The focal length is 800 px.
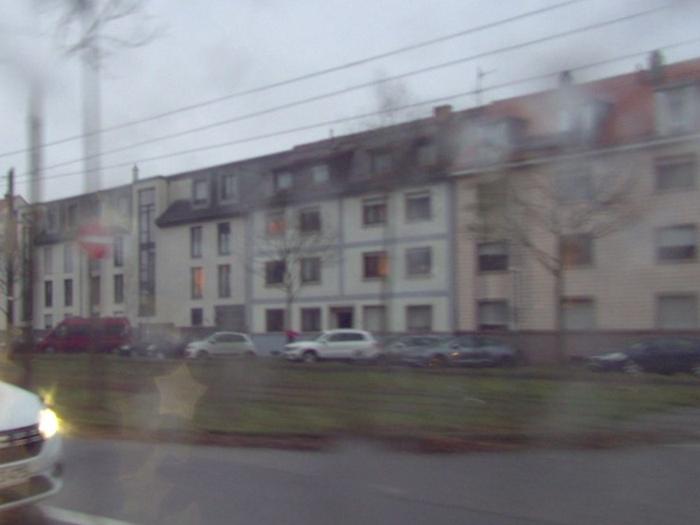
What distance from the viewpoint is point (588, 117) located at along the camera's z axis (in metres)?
9.81

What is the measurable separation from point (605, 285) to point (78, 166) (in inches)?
1285

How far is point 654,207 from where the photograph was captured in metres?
38.7

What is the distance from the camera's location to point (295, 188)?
5191 centimetres

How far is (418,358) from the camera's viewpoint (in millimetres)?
31910

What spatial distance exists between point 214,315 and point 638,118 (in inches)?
1824

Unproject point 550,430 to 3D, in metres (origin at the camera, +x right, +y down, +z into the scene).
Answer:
(2.20, 1.85, 9.38)

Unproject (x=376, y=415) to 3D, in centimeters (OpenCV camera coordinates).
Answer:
(37, 221, 1193)

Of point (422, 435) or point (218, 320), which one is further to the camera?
point (218, 320)

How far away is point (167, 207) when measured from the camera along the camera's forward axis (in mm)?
11338

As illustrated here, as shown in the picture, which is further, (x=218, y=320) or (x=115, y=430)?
(x=218, y=320)

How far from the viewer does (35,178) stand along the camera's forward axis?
12.8 meters

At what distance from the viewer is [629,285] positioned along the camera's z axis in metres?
39.0

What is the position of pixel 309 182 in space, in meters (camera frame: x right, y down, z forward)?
(-2.70, -4.86, 51.13)

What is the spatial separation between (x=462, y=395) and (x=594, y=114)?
798cm

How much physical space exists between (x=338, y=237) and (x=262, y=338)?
835 cm

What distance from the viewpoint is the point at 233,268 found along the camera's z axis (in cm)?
5304

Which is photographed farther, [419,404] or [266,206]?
[266,206]

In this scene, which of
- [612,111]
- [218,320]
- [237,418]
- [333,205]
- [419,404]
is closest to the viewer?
[612,111]

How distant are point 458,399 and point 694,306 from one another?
2554 cm

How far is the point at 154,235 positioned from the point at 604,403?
27.9 feet

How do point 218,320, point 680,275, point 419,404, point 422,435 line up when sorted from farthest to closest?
point 218,320, point 680,275, point 419,404, point 422,435

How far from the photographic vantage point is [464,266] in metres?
43.6
